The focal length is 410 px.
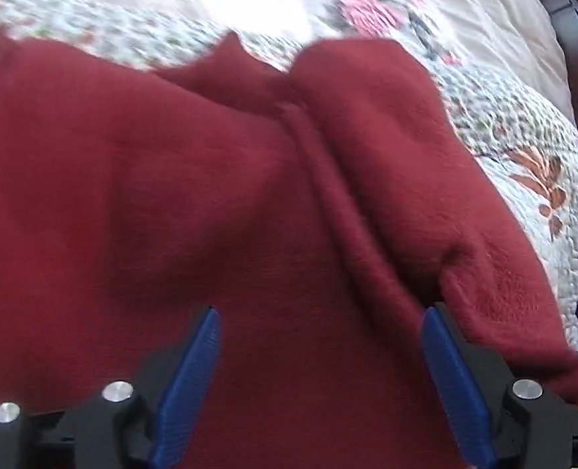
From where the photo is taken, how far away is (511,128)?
42.9 cm

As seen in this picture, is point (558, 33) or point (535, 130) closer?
point (535, 130)

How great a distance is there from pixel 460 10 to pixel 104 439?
95.0 centimetres

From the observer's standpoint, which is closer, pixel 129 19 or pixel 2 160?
pixel 2 160

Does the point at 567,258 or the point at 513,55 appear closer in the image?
the point at 567,258

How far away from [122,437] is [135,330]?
3.61 inches

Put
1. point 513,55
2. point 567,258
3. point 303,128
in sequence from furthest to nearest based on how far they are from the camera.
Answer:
1. point 513,55
2. point 567,258
3. point 303,128

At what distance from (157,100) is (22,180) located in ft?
0.26

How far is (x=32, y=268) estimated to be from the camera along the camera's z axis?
14.2 cm

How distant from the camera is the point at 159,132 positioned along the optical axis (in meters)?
0.18

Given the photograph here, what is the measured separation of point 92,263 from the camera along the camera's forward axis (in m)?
0.16

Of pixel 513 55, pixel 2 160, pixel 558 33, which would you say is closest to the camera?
pixel 2 160

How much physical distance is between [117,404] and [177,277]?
9.4 cm

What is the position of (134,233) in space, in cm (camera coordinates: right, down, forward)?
(-6.6, 0.0, 16.4)

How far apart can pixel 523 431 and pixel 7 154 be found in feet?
0.68

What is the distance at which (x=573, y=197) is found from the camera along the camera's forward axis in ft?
1.57

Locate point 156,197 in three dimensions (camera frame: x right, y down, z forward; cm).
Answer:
(-5.7, -1.5, 16.9)

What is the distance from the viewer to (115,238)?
163mm

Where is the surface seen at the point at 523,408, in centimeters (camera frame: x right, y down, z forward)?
(4.7, 3.7, 6.7)

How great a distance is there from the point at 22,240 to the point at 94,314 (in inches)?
1.71

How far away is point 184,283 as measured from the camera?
167mm

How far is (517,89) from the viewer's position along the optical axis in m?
0.46

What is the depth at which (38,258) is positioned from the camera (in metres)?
0.14
